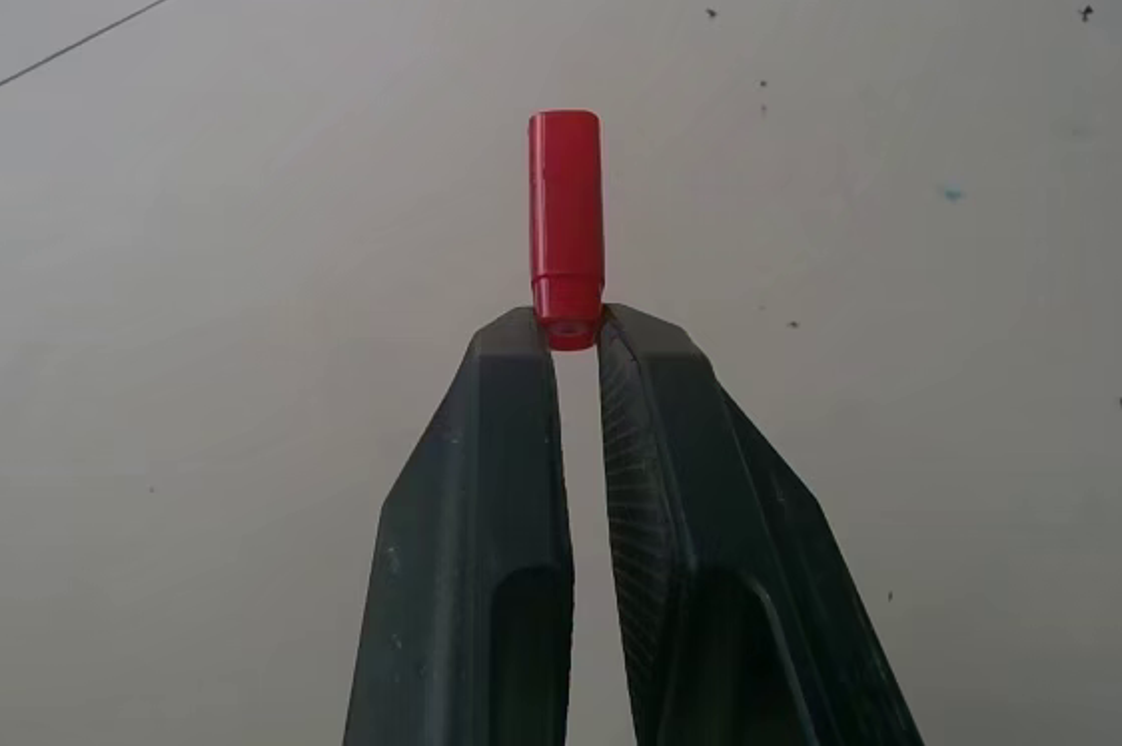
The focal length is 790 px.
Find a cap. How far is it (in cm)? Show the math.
Position in the image: (565, 228)
Opposite edges: (566, 110), (566, 350)
Size in pixels = 350 - 110 = 240 px
Actual size ≈ 3.2 cm
Distance from the camera = focal length × actual size / size in pixels = 790 × 3.2 / 240 = 10.5 cm
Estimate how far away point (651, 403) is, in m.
0.071
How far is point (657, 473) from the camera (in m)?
0.066
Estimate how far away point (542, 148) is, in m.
0.105
